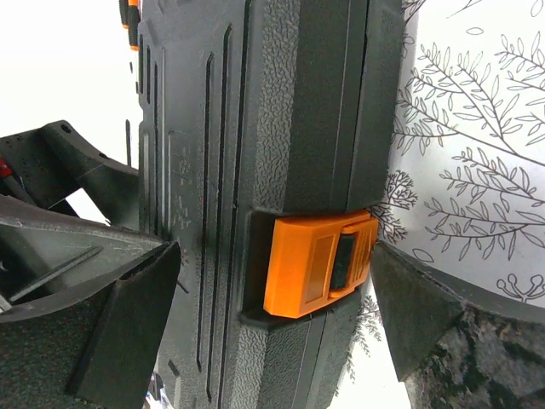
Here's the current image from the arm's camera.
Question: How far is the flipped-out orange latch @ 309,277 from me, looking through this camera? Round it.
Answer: about 5 inches

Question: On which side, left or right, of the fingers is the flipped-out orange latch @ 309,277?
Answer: right

